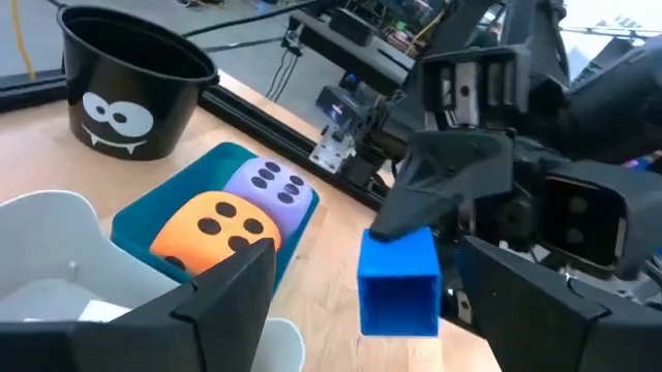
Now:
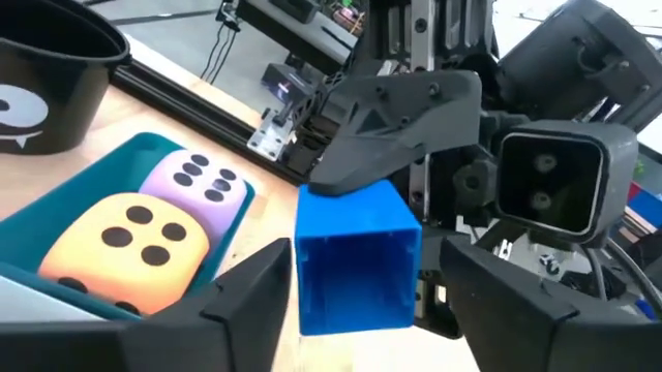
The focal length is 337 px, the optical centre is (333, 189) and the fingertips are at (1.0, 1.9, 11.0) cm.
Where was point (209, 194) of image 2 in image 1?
[281, 196]
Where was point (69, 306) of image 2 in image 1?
[171, 280]
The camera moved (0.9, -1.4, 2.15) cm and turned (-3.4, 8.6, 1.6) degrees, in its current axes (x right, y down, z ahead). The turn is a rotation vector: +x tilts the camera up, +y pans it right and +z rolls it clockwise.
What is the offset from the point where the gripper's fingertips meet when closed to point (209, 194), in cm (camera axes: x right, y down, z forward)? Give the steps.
In image 1: (281, 196)
Lens distortion: small
With the camera's turn undone = (281, 196) rotated by (3.4, -8.6, -1.6) degrees = (227, 178)
Parallax in x = 227 - 209 = 18 px
Pixels from centre = 227 - 333 = -106 px
Depth = (focal length × move right - pixels from centre × move ahead) / parallax = (337 × 0.9 - (-106) × 2.15) / 18 = (303.3 - (-227.9)) / 18 = 531.2 / 18 = 29.5 cm
Right of the camera = (x - centre x) × depth / focal length = (209 - 333) × 29.5 / 337 = -10.9 cm
Down from the camera = (y - centre y) × depth / focal length = (194 - 189) × 29.5 / 337 = 0.4 cm
From the fingertips = (right, down, depth) - fingertips = (-10.9, 0.4, 29.5) - (1.0, 1.9, 11.0) = (-11.9, -1.5, 18.5) cm
If I closed now, would that point be between the fingertips? no
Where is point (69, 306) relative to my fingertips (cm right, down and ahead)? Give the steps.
In image 1: (171, 280)
Lens distortion: small
With the camera's turn undone = (171, 280) rotated by (3.4, -8.6, -1.6) degrees = (109, 271)
Parallax in x = 109 - 69 = 40 px
Pixels from centre = 109 - 333 = -224 px
Depth = (focal length × move right - pixels from centre × move ahead) / parallax = (337 × 0.9 - (-224) × 2.15) / 40 = (303.3 - (-481.6)) / 40 = 784.9 / 40 = 19.6 cm
Right of the camera ≈ -15.6 cm
Down from the camera ≈ 6.9 cm
From the fingertips = (right, down, depth) - fingertips = (-15.6, 6.9, 19.6) - (1.0, 1.9, 11.0) = (-16.6, 5.0, 8.6) cm
If I closed now, would that point be between the fingertips? no
